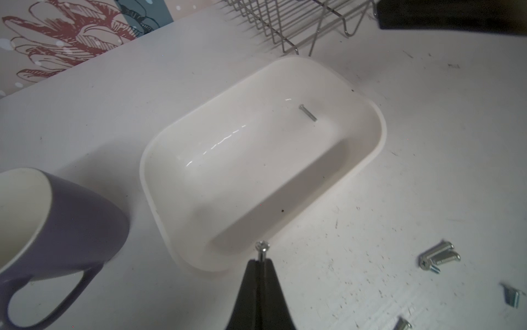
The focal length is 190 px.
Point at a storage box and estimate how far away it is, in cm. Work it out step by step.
Pixel: (379, 134)
Edge pixels: (159, 229), (347, 84)
Span in pixels = √((347 − 159)² + (229 − 84)²) = 237 px
Physical span ≈ 24.3 cm
Distance from the camera = focal length × physical span / span in pixels = 190 × 24.3 / 237 = 19.5 cm
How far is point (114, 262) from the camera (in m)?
0.216
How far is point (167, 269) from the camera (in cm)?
20.9
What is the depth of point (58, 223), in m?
0.143
